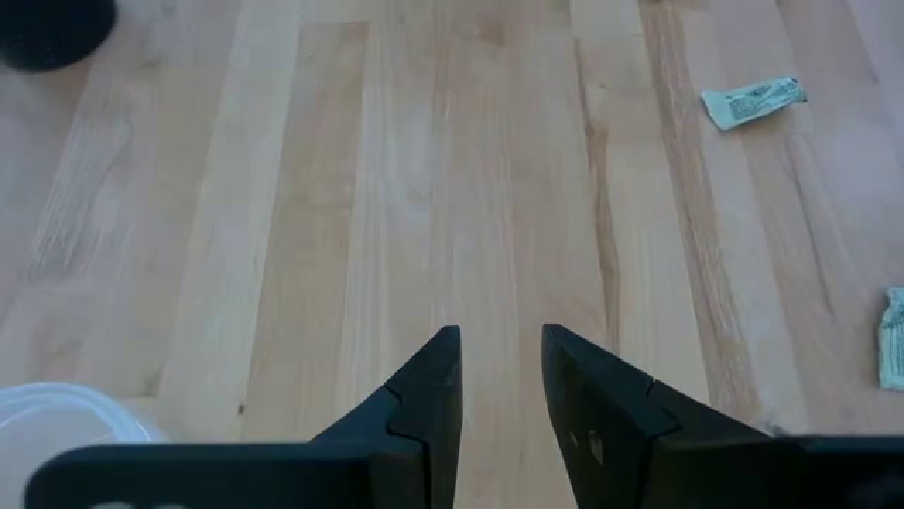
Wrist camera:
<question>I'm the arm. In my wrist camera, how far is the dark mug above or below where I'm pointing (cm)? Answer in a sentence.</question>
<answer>In end-effector coordinates, the vertical delta from the gripper's pointing axis to the dark mug is 9.4 cm up.</answer>
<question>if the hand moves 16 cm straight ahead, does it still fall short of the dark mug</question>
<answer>yes</answer>
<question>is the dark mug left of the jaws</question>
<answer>yes</answer>
